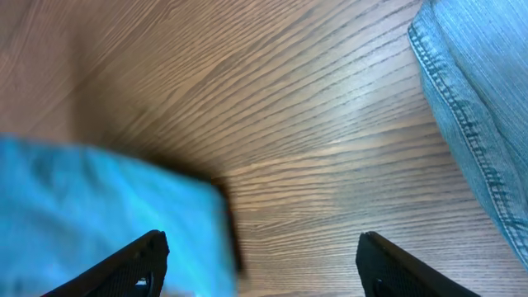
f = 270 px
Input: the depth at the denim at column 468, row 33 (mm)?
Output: 165 mm.
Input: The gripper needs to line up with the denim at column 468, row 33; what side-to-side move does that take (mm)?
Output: 128 mm right.
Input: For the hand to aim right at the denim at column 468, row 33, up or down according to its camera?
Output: Up.
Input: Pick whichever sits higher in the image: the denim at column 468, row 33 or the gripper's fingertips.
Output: The denim at column 468, row 33.
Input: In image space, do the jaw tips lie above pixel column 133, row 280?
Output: Yes.
